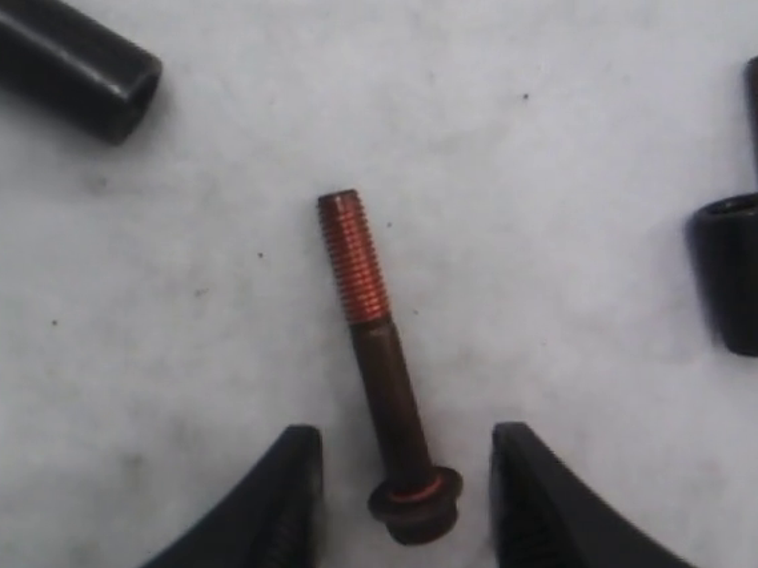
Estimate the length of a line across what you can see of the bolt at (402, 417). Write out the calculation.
Real size: about 6.5 cm
Edges: (369, 229), (424, 542)
Apparent size = sqrt((424 - 369)^2 + (542 - 229)^2) = 318 px
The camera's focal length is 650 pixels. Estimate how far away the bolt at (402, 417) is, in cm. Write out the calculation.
Distance = focal length * real size / apparent size = 650 * 6.5 / 318 = 13.3 cm
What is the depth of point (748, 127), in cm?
15.3
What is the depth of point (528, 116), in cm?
14.1
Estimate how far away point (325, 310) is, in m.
0.138
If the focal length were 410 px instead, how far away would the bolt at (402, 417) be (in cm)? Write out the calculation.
Distance = focal length * real size / apparent size = 410 * 6.5 / 318 = 8.4 cm
